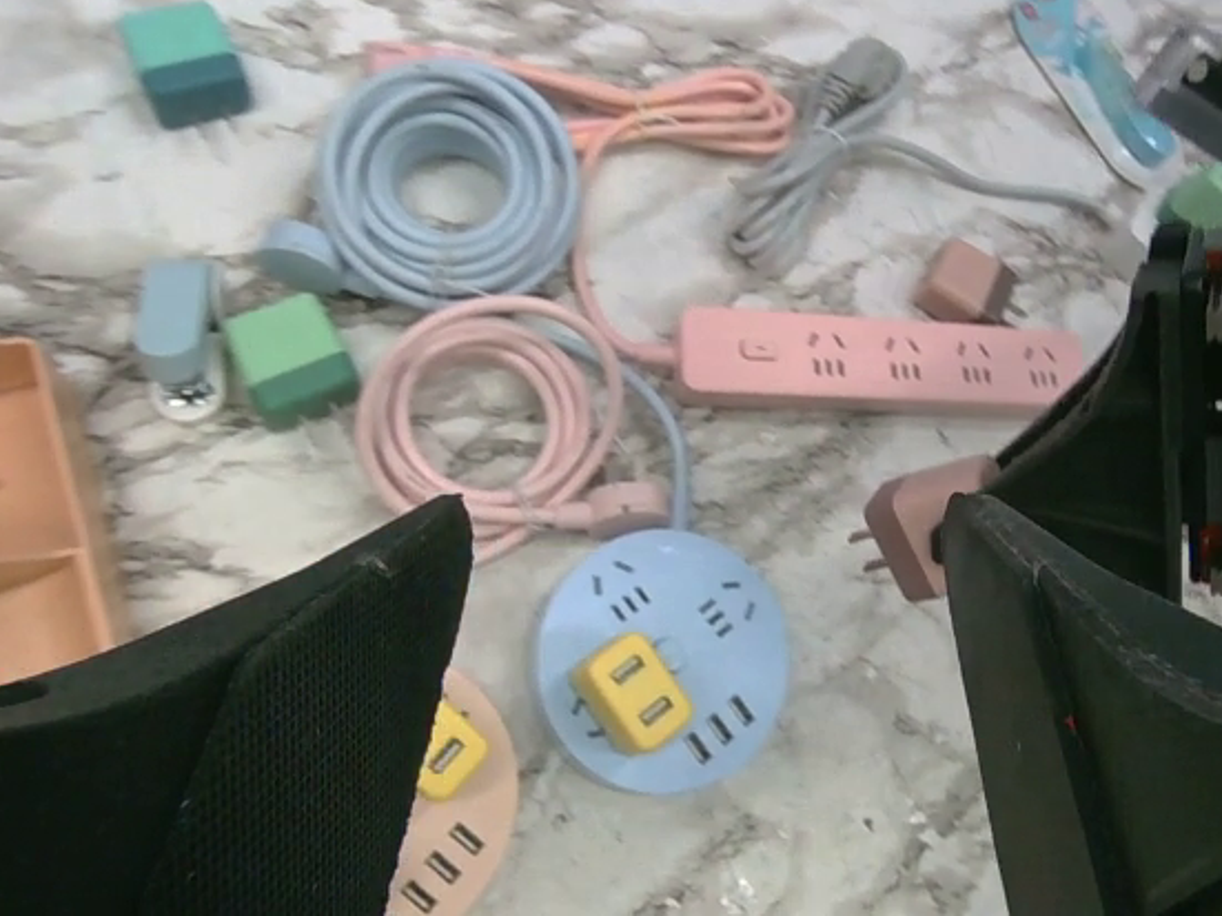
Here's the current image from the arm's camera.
**If the ratio of the length of the yellow plug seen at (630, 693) to the length of the blue round power strip were reported as less than 1, would that be an error? Return JSON.**
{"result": "no"}

**If a sorter got both items wrong, which would it have put in the 'large' bin: the yellow plug or the blue round power strip? Return JSON.**
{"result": "the yellow plug"}

